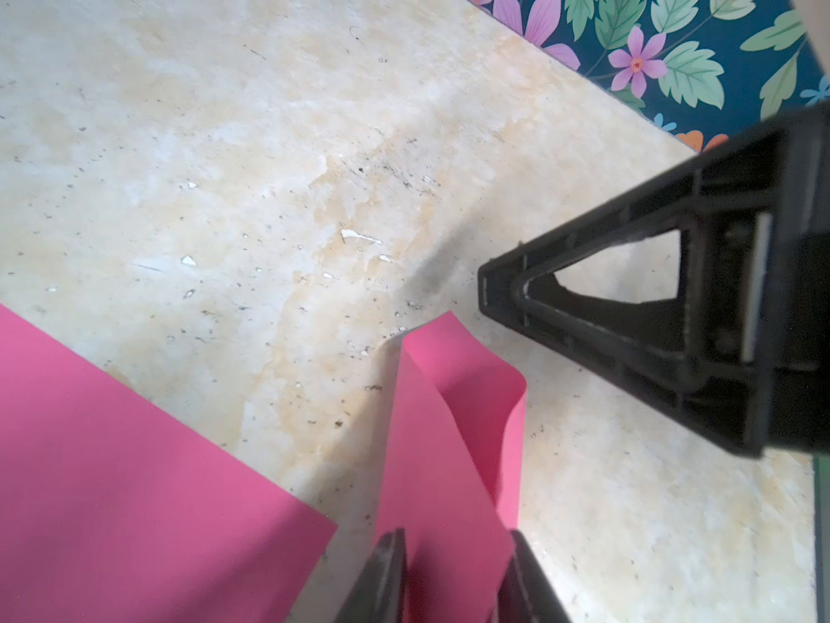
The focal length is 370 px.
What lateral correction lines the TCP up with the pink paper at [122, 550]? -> Left: 0.099 m.
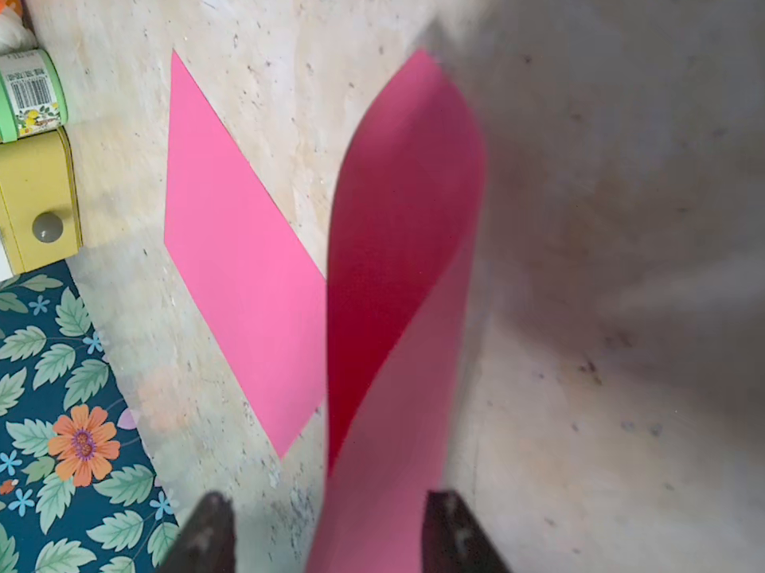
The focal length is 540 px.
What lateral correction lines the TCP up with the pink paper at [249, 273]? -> Left: 0.030 m.
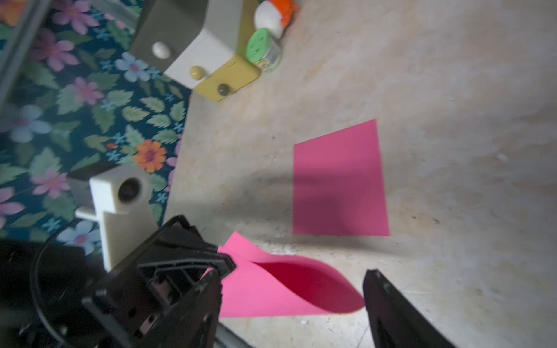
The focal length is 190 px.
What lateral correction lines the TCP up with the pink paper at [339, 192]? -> Right: 0.072 m.
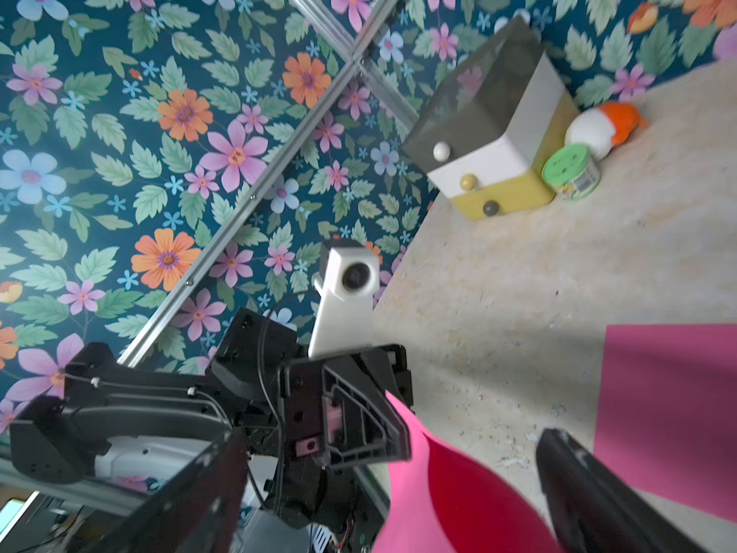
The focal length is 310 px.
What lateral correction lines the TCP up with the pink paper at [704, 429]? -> Right: 0.253 m.
